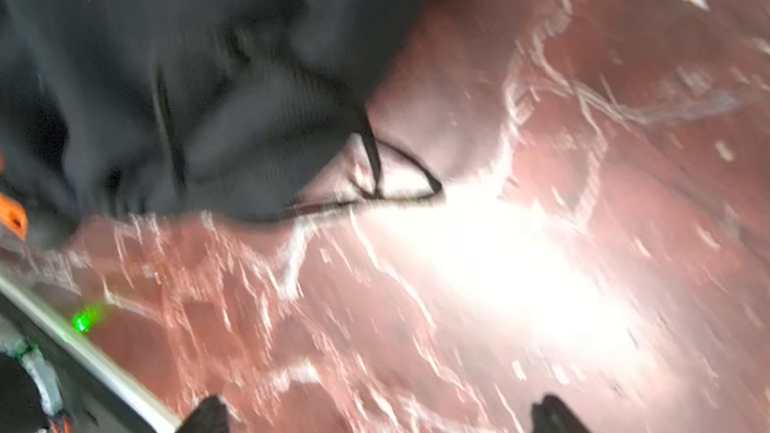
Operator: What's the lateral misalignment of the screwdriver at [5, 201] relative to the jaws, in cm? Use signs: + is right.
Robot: -19.9
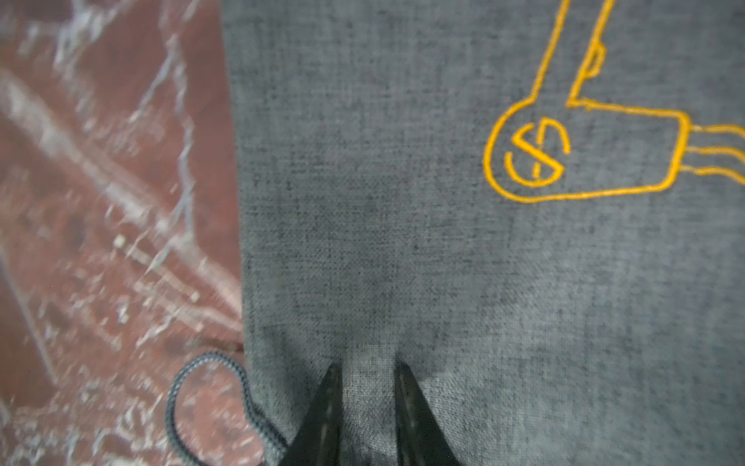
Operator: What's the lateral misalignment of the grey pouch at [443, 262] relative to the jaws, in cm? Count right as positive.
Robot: +2.4
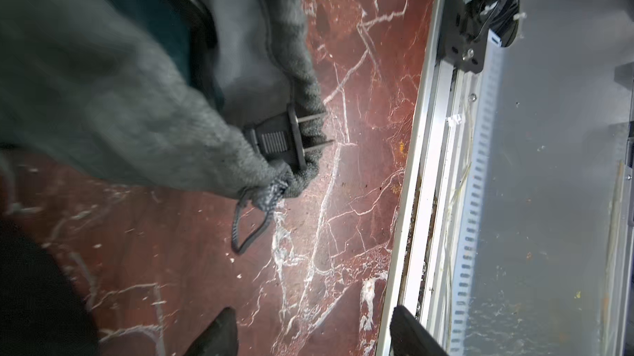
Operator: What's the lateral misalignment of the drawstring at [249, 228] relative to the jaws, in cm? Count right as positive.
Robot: -5.6
